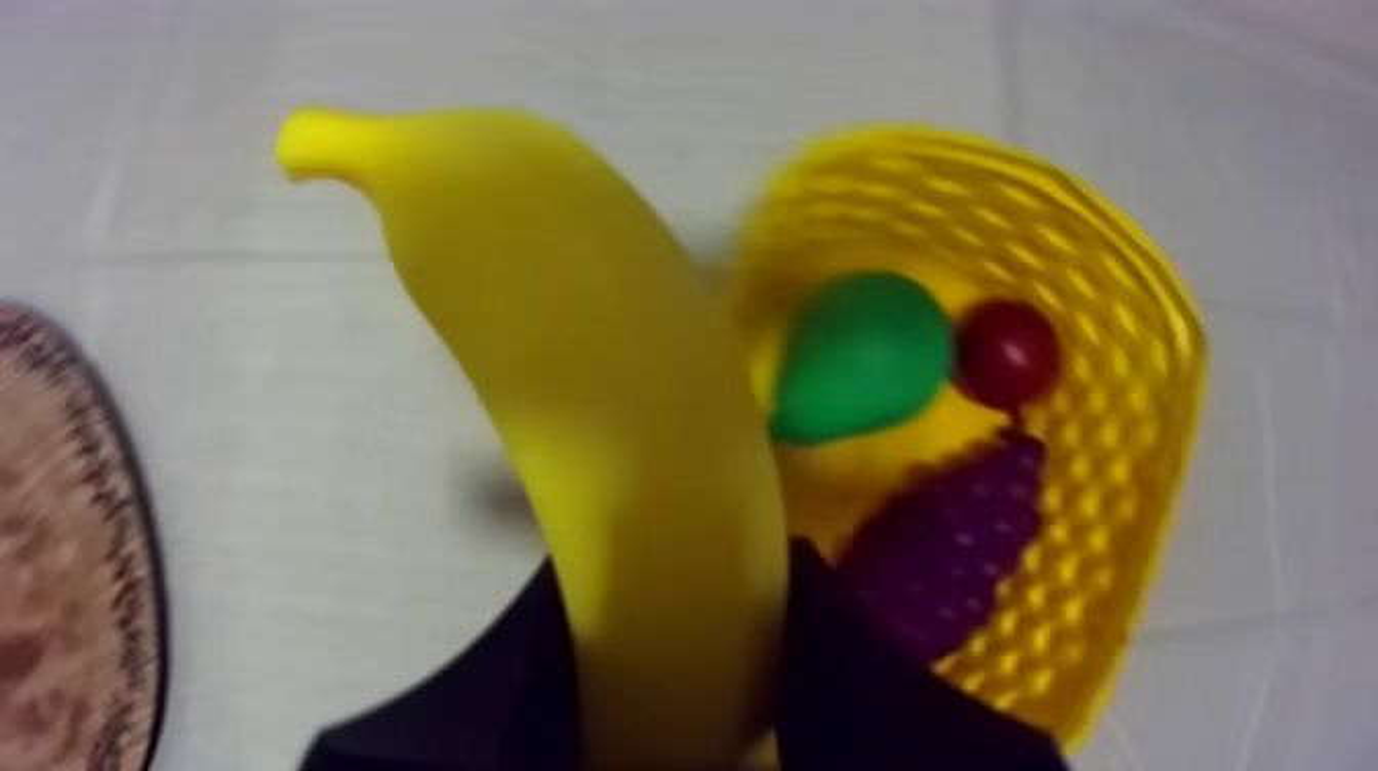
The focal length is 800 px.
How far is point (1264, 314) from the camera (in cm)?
35.9
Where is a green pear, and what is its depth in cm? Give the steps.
Pixel: (862, 353)
Opposite edges: (780, 368), (952, 339)
Size in the image = √((952 - 780)² + (368 - 339)²) = 174 px
Actual size ≈ 6.6 cm
Depth = focal length × actual size / size in the image = 800 × 6.6 / 174 = 30.3 cm
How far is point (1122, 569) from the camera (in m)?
0.25
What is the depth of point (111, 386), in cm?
30.8
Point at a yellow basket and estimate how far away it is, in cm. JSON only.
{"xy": [1149, 411], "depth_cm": 27.1}
